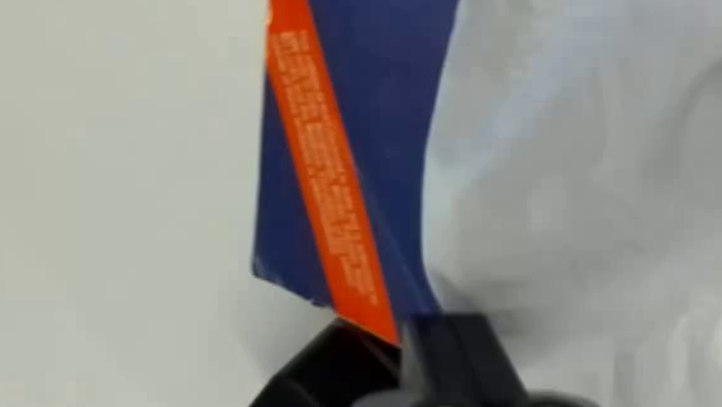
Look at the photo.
Roughly how far is pixel (0,297) from pixel (359,212) in the actual scene? Use cm. Answer: 34.9 cm.
Say the depth of pixel (99,47). Use cm. Answer: 41.6 cm.
What's the z-distance of pixel (357,10) from the camera? Use cm. Answer: 27.3 cm.
Pixel (275,361) or pixel (279,85): which one is nearer the camera? Answer: Pixel (279,85).
Which is more close to camera, pixel (0,297) or pixel (388,235)? Answer: Pixel (388,235).
